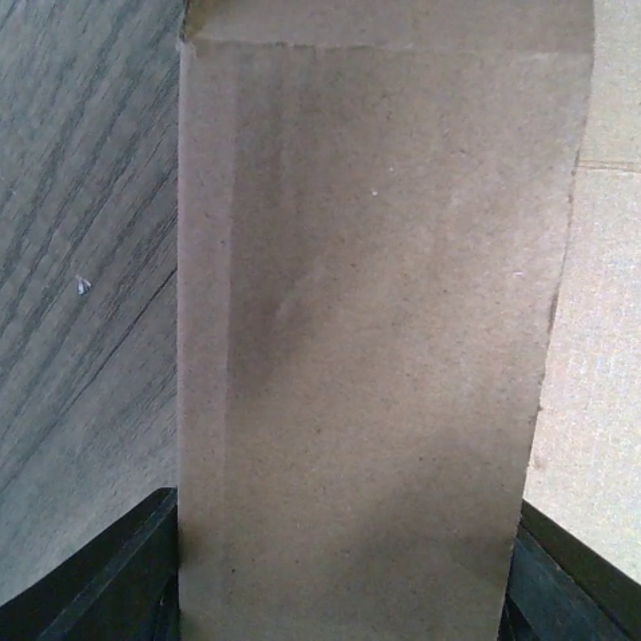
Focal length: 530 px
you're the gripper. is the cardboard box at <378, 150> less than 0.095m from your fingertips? Yes.
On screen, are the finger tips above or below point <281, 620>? Above.
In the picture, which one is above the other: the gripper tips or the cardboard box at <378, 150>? The cardboard box at <378, 150>.
